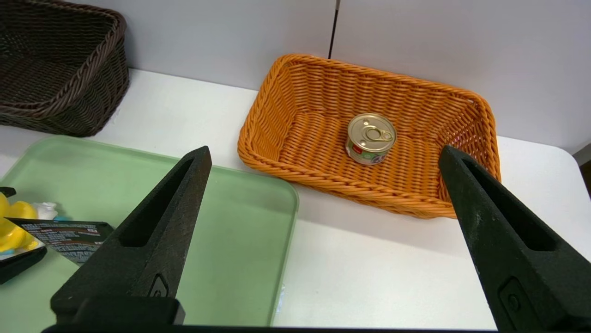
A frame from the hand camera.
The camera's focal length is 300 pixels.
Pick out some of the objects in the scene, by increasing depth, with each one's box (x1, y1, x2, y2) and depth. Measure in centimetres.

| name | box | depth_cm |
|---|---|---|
| yellow rubber duck | [0, 193, 37, 253] | 30.2 |
| green tray | [0, 136, 298, 333] | 34.8 |
| small tin can | [345, 113, 397, 165] | 40.8 |
| orange wicker basket | [238, 55, 501, 218] | 45.1 |
| dark brown wicker basket | [0, 0, 129, 136] | 49.7 |

